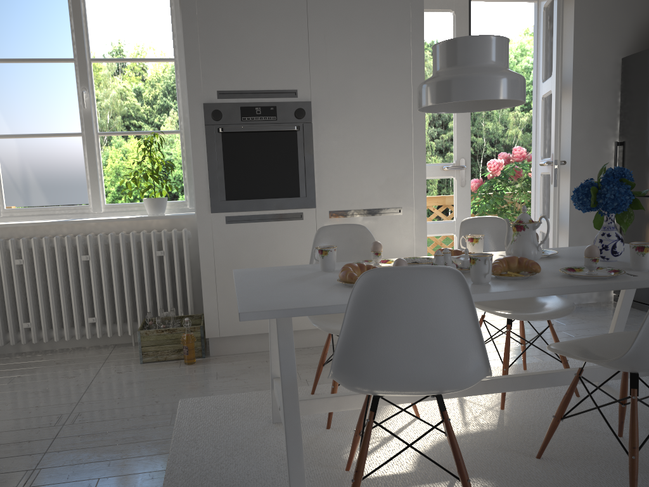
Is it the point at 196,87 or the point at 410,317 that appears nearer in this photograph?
the point at 410,317

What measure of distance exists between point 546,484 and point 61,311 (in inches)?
119

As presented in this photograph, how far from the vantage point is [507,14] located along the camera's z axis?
12.5 meters

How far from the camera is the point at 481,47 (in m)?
1.85

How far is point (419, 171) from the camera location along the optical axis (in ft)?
11.2

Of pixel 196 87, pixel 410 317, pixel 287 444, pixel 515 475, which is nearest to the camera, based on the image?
pixel 410 317

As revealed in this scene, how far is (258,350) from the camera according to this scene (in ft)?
11.2

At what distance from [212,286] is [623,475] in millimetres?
2243

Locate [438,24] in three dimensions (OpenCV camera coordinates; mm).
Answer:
(2582, -5469, 12747)

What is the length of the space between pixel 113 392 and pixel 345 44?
2.28m

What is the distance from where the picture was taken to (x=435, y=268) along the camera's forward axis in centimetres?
135

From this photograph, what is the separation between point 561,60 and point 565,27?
515mm

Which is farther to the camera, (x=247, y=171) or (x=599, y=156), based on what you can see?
(x=599, y=156)

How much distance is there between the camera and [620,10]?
403 centimetres

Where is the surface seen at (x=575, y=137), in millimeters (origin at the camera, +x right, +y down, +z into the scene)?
(1835, -936, 4102)

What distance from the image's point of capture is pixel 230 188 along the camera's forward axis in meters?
3.21

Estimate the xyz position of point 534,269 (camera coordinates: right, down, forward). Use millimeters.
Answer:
(697, 12, 1863)

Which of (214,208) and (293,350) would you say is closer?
(293,350)

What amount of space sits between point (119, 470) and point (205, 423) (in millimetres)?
434

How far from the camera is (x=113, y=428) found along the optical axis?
2.41m

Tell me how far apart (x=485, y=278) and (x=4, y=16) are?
11.3ft

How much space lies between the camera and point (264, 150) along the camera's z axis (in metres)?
3.22

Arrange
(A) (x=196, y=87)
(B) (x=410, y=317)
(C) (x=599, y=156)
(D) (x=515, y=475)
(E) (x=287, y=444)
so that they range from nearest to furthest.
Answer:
(B) (x=410, y=317) < (E) (x=287, y=444) < (D) (x=515, y=475) < (A) (x=196, y=87) < (C) (x=599, y=156)
